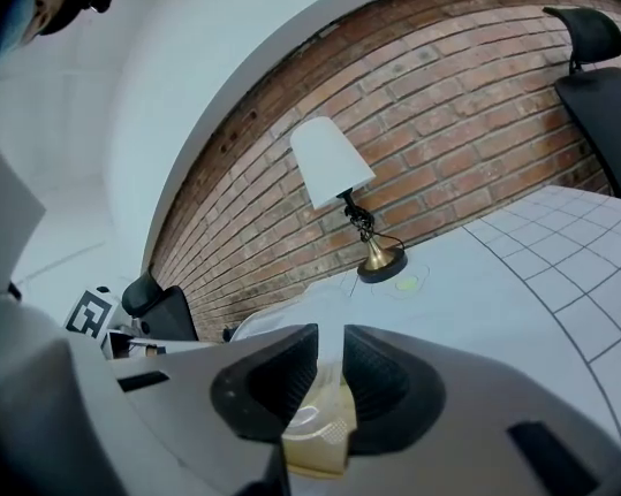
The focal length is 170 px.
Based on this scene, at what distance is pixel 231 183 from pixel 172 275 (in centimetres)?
124.8

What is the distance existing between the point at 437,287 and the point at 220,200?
832mm

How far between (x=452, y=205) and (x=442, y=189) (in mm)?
51

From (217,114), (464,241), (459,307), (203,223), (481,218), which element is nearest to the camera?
(459,307)

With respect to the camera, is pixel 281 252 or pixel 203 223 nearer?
pixel 281 252

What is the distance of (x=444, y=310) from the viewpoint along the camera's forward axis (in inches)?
7.73

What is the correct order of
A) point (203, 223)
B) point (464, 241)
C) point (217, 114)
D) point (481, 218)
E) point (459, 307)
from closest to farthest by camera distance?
point (459, 307), point (464, 241), point (481, 218), point (217, 114), point (203, 223)

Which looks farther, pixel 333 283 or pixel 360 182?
pixel 333 283

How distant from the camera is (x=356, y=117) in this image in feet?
1.30

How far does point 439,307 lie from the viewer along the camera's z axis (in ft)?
0.68

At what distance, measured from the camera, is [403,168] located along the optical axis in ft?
1.29

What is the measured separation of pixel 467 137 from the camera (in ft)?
0.94

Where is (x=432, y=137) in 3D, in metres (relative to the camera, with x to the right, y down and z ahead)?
(0.303, -0.282, 0.331)

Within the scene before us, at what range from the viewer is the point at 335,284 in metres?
0.50

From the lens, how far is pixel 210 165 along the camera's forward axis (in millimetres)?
689

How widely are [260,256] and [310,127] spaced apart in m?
0.54

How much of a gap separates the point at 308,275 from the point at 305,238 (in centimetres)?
14.7

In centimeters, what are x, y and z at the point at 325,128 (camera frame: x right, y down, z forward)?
(2.7, -25.2, 32.2)

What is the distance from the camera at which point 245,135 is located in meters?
0.56

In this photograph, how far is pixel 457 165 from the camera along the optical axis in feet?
1.07

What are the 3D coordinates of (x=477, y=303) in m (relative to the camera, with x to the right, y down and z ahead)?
(0.216, 0.076, 0.164)

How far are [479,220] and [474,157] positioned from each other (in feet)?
0.54

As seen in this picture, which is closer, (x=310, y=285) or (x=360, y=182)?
(x=360, y=182)
